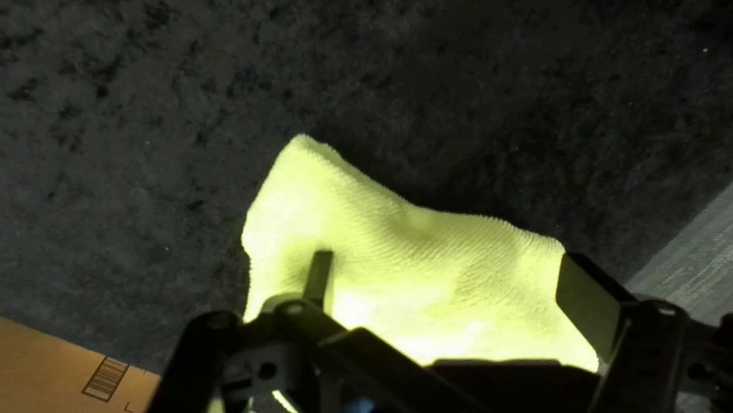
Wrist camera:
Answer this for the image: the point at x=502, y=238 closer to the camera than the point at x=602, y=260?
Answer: yes
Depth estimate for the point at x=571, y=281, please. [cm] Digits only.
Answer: 15.1
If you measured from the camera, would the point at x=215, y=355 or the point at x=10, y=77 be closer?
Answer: point at x=215, y=355
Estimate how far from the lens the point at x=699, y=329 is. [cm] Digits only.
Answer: 11.4
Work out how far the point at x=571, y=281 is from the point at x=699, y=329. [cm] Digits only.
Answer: 4.1
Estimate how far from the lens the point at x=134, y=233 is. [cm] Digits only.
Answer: 20.6
